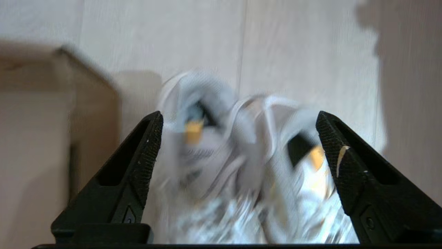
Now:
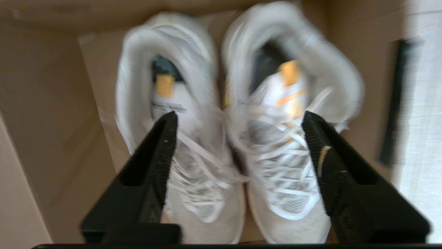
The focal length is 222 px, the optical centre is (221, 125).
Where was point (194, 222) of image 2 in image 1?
out of view
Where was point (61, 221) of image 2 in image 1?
out of view
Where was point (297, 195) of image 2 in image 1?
out of view
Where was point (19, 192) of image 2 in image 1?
out of view
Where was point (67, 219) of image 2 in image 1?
out of view
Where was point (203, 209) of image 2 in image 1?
out of view
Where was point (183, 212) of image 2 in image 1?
out of view
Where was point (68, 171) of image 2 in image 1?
out of view
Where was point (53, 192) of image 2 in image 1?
out of view
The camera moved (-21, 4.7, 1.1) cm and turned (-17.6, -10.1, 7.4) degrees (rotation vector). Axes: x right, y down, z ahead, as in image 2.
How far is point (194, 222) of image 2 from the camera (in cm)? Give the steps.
Same point in image 1: out of view, so can't triangulate
Depth by eye ~ 24.6 cm
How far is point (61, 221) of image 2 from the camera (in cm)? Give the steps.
Same point in image 1: out of view, so can't triangulate
Depth by eye ~ 22.1 cm
